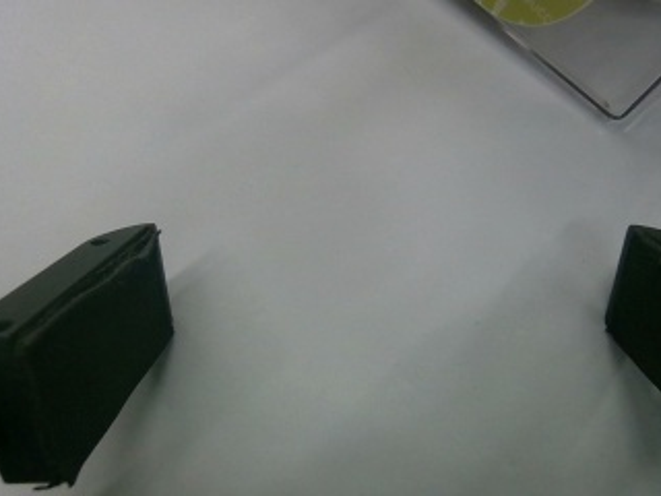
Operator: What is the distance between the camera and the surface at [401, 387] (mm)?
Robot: 90
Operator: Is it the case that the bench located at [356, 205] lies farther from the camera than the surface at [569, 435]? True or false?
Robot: true
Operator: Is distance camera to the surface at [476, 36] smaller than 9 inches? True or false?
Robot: true
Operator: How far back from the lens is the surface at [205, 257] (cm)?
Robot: 10.4
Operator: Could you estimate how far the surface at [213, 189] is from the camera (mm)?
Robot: 111
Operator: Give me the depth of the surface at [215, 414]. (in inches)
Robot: 3.6
